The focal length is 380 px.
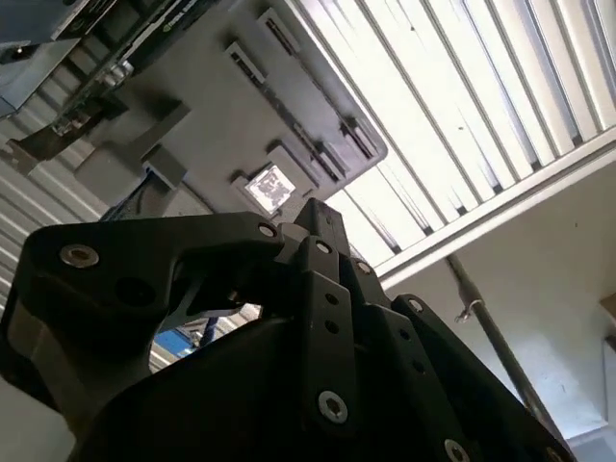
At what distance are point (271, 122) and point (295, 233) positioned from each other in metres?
0.227

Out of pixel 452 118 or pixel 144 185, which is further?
pixel 452 118

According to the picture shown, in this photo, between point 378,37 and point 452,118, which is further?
point 452,118

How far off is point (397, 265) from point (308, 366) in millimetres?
376

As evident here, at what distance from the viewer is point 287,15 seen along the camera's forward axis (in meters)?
0.288

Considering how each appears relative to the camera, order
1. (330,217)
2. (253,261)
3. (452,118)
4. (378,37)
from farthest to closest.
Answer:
(452,118), (378,37), (330,217), (253,261)

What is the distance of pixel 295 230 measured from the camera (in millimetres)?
130

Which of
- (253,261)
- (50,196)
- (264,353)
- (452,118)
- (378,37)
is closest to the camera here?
(264,353)

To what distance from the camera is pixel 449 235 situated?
408 mm

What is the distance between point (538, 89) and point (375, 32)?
0.152m

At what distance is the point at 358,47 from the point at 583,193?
951mm

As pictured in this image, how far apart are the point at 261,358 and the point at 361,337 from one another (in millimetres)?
31

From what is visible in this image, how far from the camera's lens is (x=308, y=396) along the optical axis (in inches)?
2.42

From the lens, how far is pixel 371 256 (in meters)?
0.421

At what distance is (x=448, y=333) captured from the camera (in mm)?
107

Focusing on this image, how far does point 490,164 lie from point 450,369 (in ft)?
1.048

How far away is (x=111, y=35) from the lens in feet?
0.989

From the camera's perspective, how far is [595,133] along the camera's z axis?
0.347 metres

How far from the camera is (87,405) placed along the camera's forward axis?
6.0 centimetres

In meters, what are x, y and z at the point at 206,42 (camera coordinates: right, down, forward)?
(-0.079, -0.148, 0.298)

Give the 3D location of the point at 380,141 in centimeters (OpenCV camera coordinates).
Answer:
(6.6, -8.0, 34.3)

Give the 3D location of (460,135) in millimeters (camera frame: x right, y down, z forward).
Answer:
(141, -88, 349)

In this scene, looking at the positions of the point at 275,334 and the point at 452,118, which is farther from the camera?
the point at 452,118
